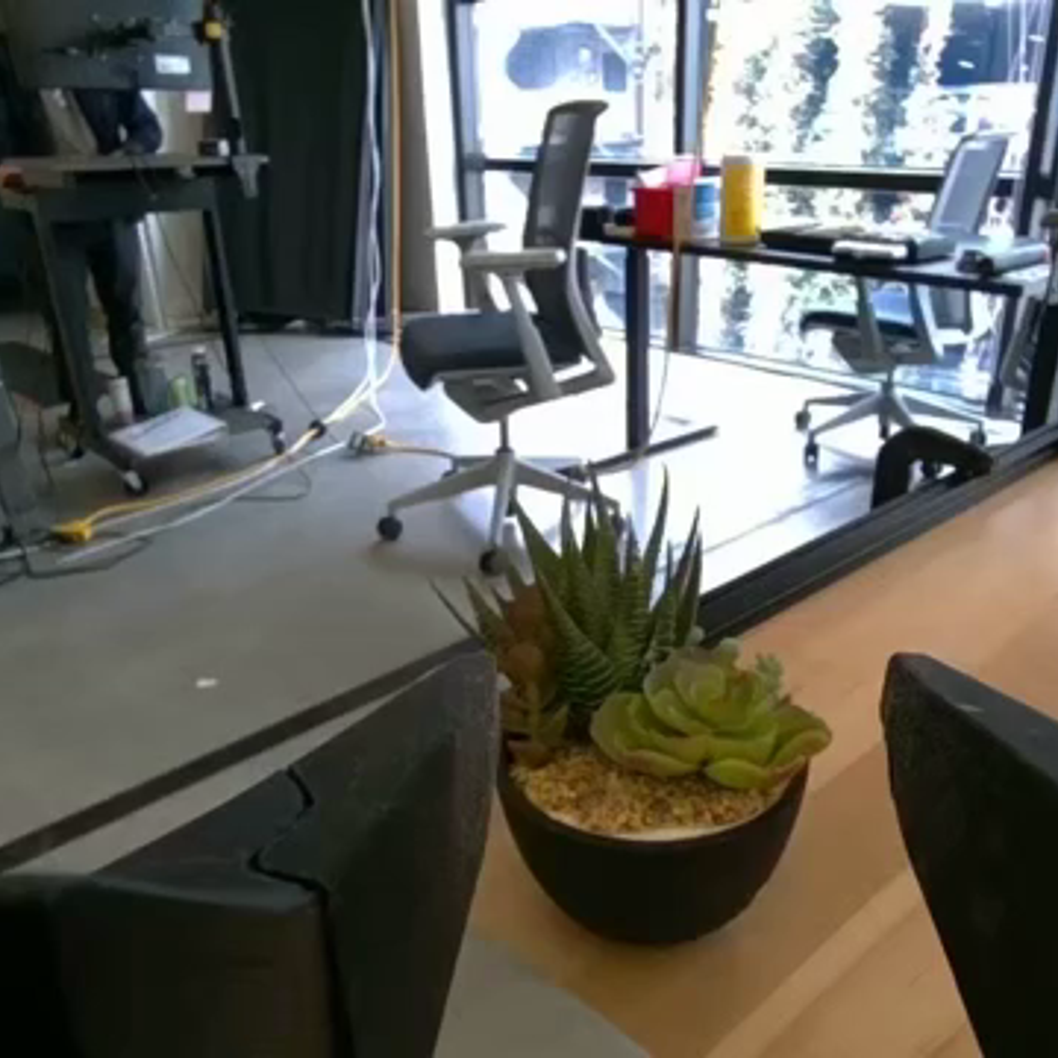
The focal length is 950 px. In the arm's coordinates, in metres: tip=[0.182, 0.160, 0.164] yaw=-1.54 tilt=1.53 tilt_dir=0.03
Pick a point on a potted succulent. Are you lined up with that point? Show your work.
Potted succulent: at (642, 733)
Going straight down, the gripper lands: below the picture
Error right in the picture ≈ 0.002 m
Error up in the picture ≈ 0.163 m
Picture right, in the arm's axes = (cos(yaw), sin(yaw)) = (cos(-1.54), sin(-1.54)) = (0.031, -1.000)
Picture up, in the arm's axes = (-sin(yaw), cos(yaw)) = (1.000, 0.031)
Move = error right * picture right + error up * picture up = 0.002 * (0.031, -1.000) + 0.163 * (1.000, 0.031) = (0.163, 0.003) m
New position = tip + move = (0.182, 0.160) + (0.163, 0.003) = (0.345, 0.163) m
Distance to move = sqrt(0.163^2 + 0.003^2) = 0.163 m
Lined up (within 0.02 m)? 0.163 >= 0.02, so no
